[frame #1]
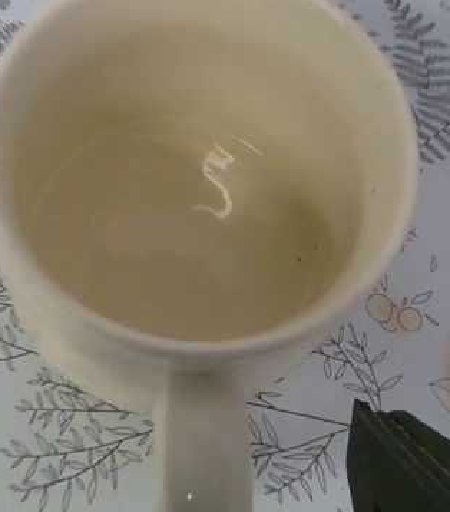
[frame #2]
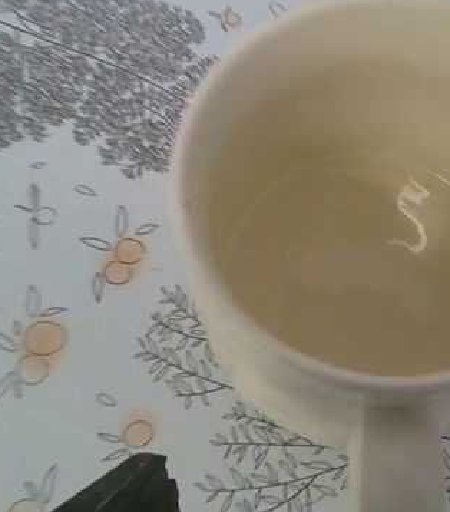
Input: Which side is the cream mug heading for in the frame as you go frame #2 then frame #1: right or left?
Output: left
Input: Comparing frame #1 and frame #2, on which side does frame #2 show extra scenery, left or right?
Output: left
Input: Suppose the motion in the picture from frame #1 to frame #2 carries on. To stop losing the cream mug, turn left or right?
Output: right
